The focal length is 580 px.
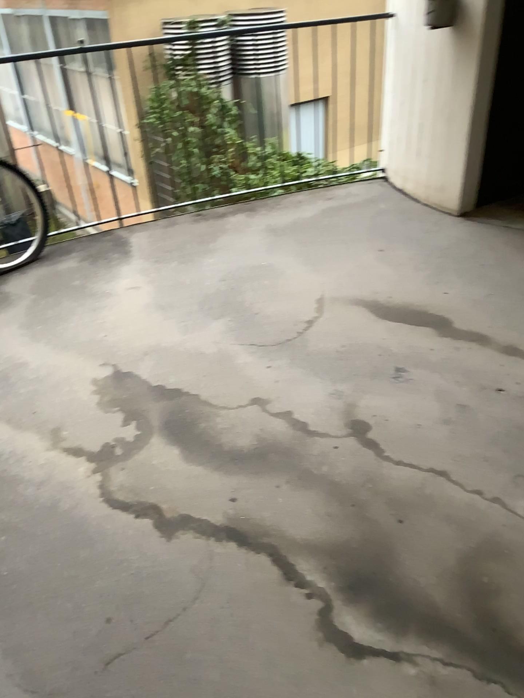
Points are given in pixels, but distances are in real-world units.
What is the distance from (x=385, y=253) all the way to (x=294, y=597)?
2.09 meters

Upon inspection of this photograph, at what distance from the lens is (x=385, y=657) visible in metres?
1.33

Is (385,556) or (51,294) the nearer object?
(385,556)

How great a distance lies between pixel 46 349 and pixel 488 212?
2638 mm

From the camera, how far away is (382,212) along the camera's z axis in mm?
3621

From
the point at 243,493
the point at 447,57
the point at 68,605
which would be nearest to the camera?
the point at 68,605

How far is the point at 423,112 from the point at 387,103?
58cm

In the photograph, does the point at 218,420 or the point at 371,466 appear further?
the point at 218,420

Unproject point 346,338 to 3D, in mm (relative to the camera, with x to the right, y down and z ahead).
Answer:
(364, -14, 2457)

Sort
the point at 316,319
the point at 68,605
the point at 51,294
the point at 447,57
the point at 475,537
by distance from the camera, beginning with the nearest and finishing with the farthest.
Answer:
the point at 68,605
the point at 475,537
the point at 316,319
the point at 51,294
the point at 447,57

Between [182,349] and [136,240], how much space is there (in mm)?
1292

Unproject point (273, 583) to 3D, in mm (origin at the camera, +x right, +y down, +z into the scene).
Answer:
(31, 628, 1502)

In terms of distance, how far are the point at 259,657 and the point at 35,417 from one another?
1.22 metres

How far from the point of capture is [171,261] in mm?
3195

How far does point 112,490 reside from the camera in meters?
1.80

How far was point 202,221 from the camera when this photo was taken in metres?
3.72

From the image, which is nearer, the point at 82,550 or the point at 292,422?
the point at 82,550

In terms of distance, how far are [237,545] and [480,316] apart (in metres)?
1.56

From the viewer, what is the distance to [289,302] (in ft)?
9.00

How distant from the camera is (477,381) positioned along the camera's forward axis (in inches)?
85.4

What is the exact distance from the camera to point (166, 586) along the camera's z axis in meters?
1.51

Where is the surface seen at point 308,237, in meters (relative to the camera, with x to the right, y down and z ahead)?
(0.28, -0.61, 3.38)

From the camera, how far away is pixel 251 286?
2.90 m
